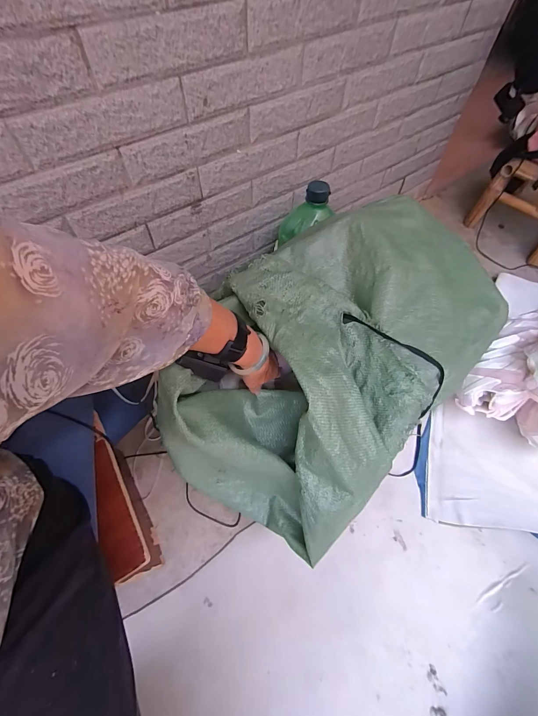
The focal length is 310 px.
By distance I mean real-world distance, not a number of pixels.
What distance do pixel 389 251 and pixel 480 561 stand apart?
2.148ft

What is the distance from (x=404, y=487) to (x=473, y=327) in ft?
1.262

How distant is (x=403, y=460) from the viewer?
72.3 cm

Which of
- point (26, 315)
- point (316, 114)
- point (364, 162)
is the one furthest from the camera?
point (364, 162)

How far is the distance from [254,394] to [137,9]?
1.751 ft

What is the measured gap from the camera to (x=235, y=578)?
0.624 meters

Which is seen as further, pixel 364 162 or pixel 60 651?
pixel 364 162

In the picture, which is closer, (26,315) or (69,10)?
(26,315)

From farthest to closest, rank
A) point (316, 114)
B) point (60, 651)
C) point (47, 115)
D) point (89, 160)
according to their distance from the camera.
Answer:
1. point (316, 114)
2. point (89, 160)
3. point (47, 115)
4. point (60, 651)

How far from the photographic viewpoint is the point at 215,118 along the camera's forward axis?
538mm

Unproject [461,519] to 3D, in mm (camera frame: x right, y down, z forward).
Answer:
(411, 346, 670)

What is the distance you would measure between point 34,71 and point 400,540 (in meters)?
0.957

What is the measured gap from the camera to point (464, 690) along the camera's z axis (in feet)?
1.794

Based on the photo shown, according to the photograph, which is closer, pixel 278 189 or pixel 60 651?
pixel 60 651

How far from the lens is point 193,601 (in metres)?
0.595

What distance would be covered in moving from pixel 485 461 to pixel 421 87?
945mm

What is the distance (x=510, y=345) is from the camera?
0.697 metres

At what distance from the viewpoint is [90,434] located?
45.5cm

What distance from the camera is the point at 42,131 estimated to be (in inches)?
16.28

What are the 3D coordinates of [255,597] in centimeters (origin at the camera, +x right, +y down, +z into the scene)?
(-2.6, 46.7, 61.2)

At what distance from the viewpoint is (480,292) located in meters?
0.587

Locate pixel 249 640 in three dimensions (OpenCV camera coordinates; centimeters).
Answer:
(-3.6, 52.2, 57.9)

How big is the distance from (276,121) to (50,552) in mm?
751
